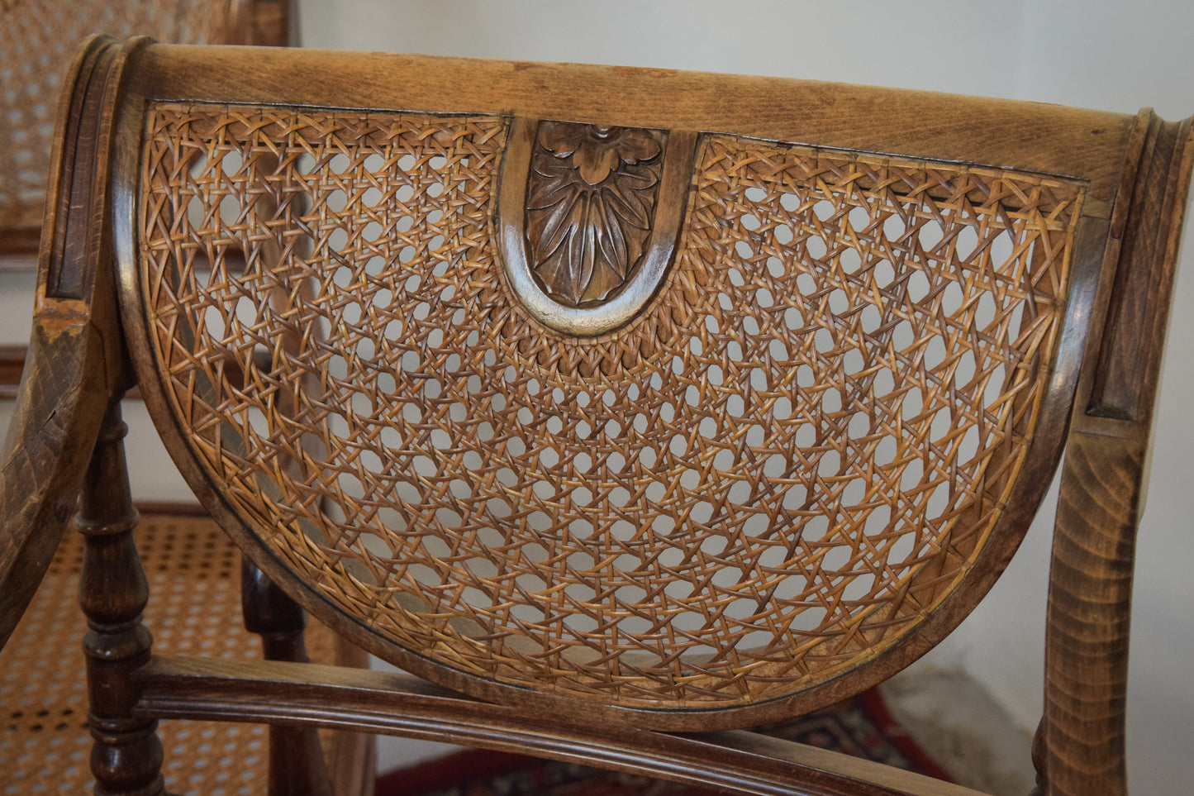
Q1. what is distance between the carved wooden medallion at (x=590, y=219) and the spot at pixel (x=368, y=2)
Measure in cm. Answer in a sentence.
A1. Between the carved wooden medallion at (x=590, y=219) and the spot at pixel (x=368, y=2), the distance is 55.7 cm.

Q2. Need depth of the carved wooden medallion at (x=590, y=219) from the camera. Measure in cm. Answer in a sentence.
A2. The carved wooden medallion at (x=590, y=219) is at a depth of 72.0 cm.

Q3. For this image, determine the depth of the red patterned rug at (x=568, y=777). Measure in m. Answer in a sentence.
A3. Relative to the camera, the red patterned rug at (x=568, y=777) sits at a depth of 1.378 m.

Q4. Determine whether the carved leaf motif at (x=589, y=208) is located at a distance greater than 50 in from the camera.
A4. No.

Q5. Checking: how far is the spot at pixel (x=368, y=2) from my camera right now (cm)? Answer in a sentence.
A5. Looking through the camera, the spot at pixel (x=368, y=2) is about 120.1 cm away.

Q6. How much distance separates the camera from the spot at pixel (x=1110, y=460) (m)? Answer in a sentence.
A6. Seen from the camera, the spot at pixel (x=1110, y=460) lies at a depth of 0.637 m.

